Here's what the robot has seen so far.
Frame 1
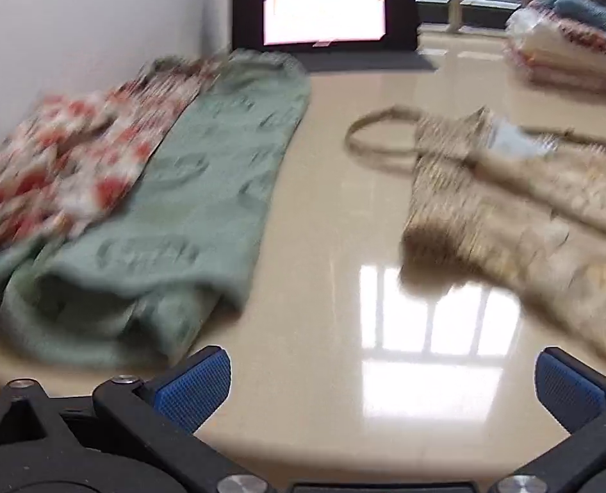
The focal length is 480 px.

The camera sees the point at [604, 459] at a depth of 6.0 centimetres.
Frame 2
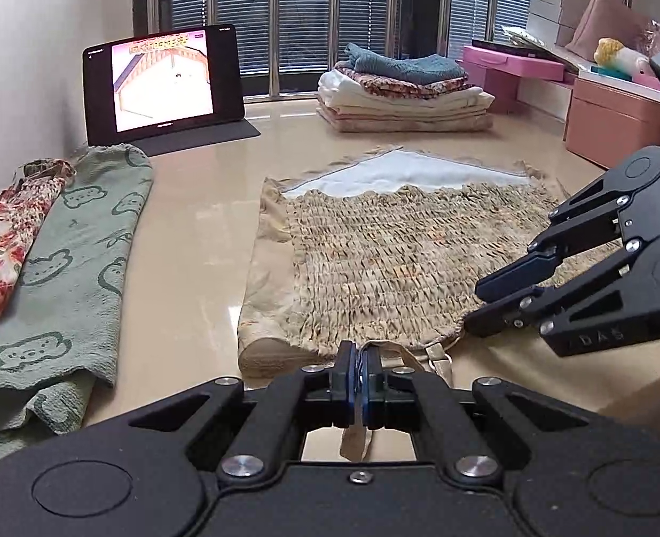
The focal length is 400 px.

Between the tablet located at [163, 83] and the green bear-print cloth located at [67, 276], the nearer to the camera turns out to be the green bear-print cloth.
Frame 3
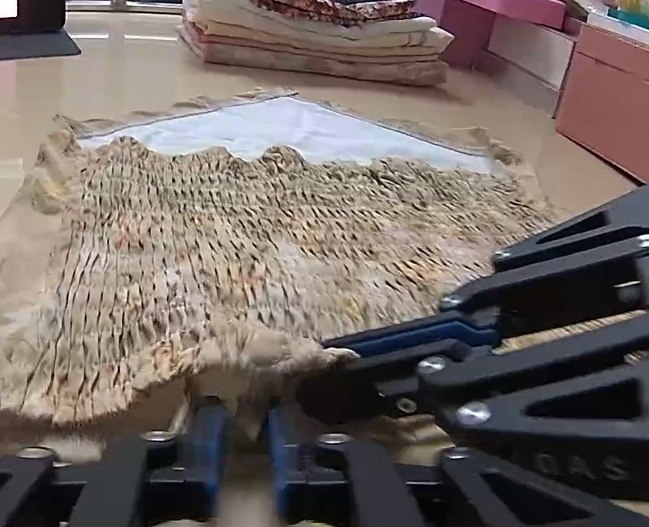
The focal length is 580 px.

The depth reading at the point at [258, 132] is 38.2 centimetres.
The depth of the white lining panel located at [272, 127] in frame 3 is 39.5 centimetres.
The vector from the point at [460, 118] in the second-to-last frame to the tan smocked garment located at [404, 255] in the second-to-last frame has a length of 40.3 centimetres.
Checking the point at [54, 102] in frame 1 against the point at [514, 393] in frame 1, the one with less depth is the point at [514, 393] in frame 1.
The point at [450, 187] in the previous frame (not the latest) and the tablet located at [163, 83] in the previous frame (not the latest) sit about 51.2 centimetres from each other.
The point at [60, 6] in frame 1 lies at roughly 37.1 centimetres from the camera.
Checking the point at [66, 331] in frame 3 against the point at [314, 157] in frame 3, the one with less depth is the point at [66, 331] in frame 3.
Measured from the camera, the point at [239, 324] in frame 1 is 23.0 centimetres away.
